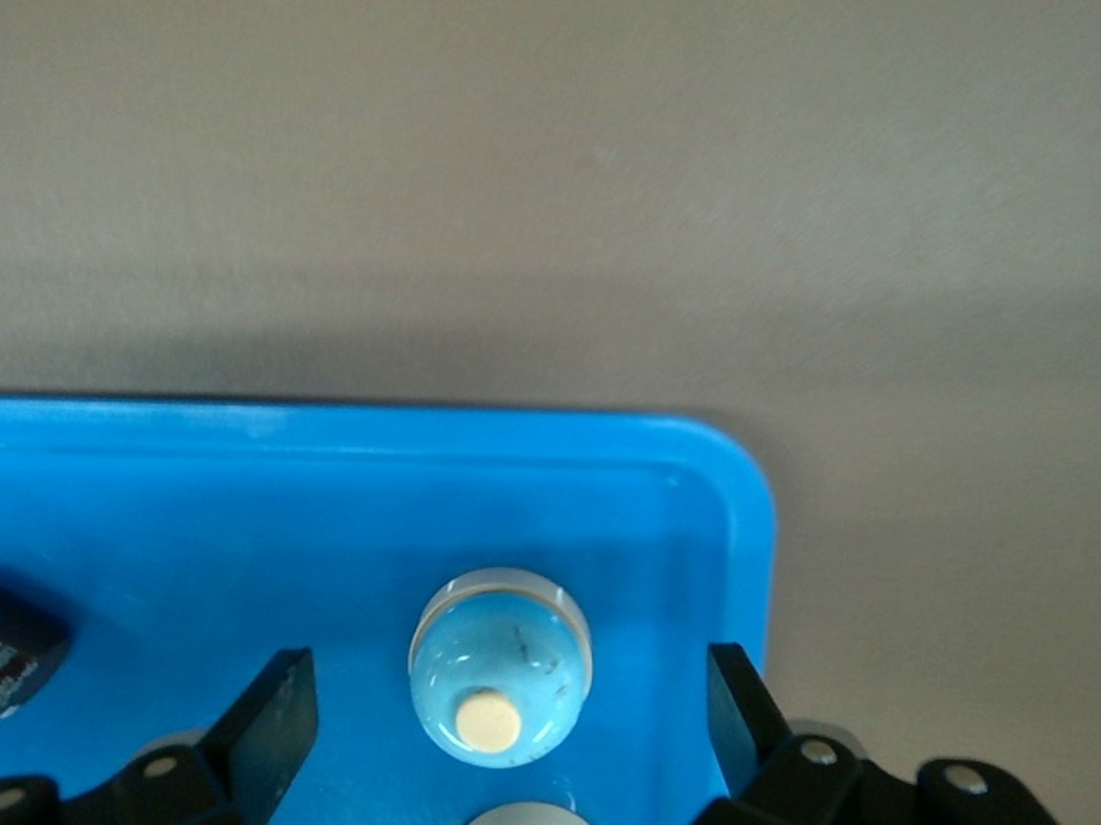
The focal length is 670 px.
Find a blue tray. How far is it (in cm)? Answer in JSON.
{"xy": [203, 537], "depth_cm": 23.7}
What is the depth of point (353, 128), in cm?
21.7
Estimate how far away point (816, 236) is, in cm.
22.1
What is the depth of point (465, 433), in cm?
20.1
